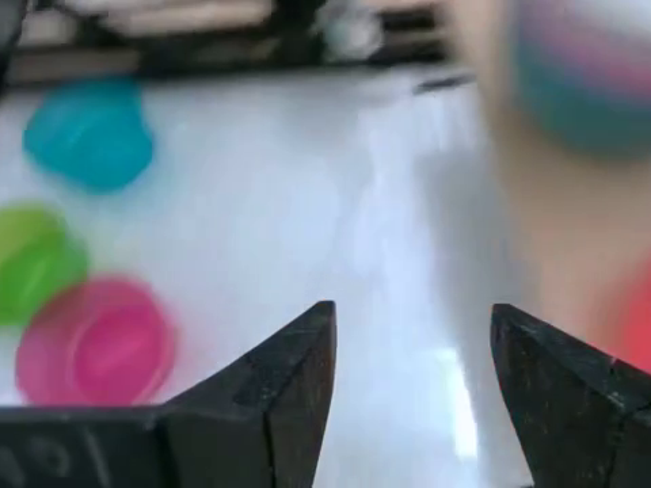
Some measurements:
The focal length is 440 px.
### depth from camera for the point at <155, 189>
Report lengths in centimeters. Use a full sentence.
The distance between the lens and the point at <155, 189> is 46.9 cm.

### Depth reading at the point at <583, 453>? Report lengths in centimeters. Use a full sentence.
The point at <583, 453> lies at roughly 6.2 cm from the camera.

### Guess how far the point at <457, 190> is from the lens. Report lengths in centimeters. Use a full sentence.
The scene depth at the point at <457, 190> is 44.1 cm.

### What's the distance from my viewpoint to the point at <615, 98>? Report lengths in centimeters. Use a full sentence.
Measured from the camera, the point at <615, 98> is 19.5 cm away.

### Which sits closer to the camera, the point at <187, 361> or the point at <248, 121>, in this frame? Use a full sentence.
From the camera's viewpoint, the closer of the point at <187, 361> and the point at <248, 121> is the point at <187, 361>.

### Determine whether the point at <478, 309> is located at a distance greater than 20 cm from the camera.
yes

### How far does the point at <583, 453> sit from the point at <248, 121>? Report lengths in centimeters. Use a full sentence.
As the crow flies, the point at <248, 121> to the point at <583, 453> is 47.3 cm.

